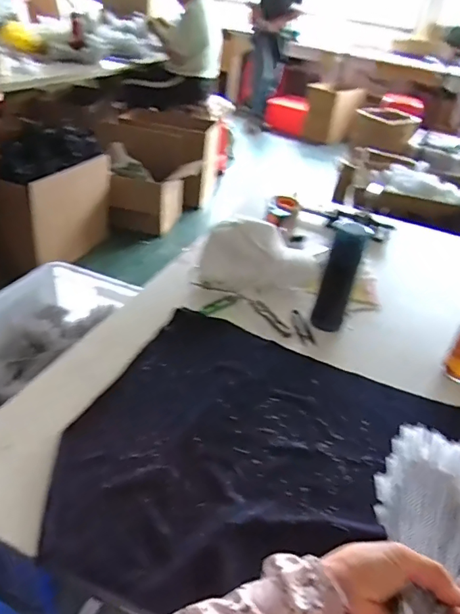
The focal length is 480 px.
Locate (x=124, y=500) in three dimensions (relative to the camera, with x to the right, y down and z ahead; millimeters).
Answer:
(-125, 229, 565)

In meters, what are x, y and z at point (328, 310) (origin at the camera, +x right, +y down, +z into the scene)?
(0.181, 0.007, 0.878)

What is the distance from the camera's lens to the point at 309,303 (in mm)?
939

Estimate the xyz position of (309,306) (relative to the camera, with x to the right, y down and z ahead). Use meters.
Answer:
(0.156, -0.001, 0.930)

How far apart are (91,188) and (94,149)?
0.17 m

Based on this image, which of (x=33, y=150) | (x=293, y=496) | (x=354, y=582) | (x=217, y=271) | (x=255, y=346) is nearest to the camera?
(x=354, y=582)

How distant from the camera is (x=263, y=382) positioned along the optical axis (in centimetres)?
75.2

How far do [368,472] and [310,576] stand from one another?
34.1 cm

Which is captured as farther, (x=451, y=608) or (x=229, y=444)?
(x=229, y=444)

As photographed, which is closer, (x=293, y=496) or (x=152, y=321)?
(x=293, y=496)

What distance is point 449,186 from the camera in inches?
93.23

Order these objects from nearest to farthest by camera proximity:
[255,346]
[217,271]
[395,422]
[395,422]
[255,346]
[217,271]

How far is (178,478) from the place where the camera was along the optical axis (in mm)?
595

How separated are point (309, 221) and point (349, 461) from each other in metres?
0.77

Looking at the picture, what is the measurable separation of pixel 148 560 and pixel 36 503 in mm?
148

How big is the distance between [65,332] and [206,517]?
864mm

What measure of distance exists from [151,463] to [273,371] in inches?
10.14

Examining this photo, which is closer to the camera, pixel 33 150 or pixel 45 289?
pixel 45 289

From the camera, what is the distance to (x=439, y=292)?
126.4cm

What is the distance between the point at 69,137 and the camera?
2.01 metres

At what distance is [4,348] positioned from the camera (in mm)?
1174

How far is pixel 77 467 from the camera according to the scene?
592mm

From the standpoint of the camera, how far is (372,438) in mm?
695
